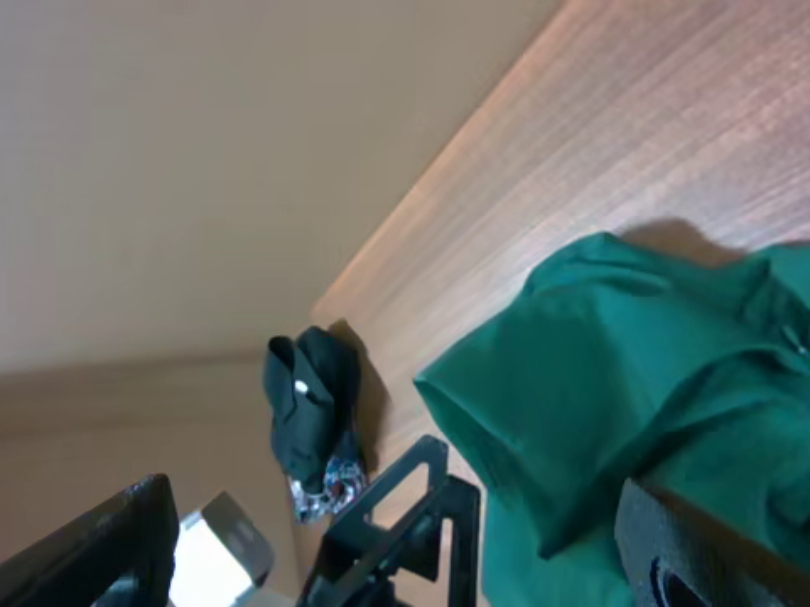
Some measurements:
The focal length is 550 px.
Straight-line distance, gripper fingertips to the green cloth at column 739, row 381 in cm? Leave out the unit.

22.4

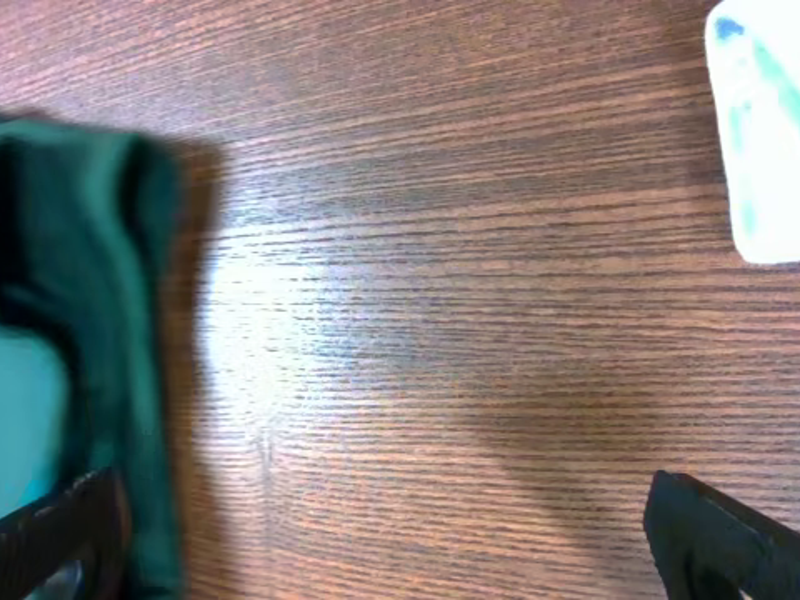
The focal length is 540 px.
Straight-line distance, gripper fingertips to the green cloth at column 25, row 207 in cm? Leave out the unit.

17.7

